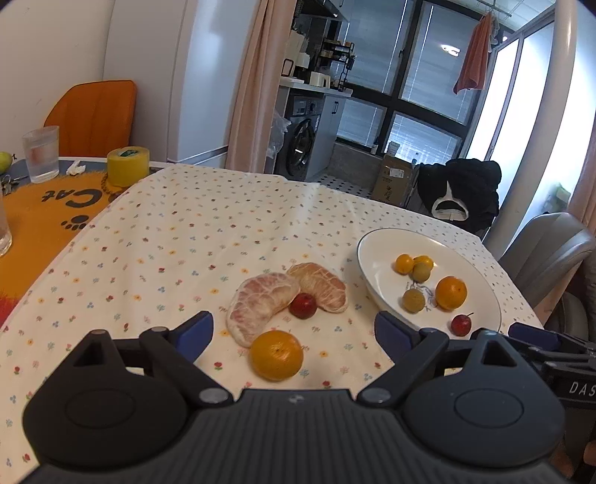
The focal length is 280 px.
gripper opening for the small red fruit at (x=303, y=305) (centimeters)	2.4
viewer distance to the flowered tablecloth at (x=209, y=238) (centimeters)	33.2
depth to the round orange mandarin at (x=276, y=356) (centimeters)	18.9
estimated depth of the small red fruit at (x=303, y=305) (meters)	0.257
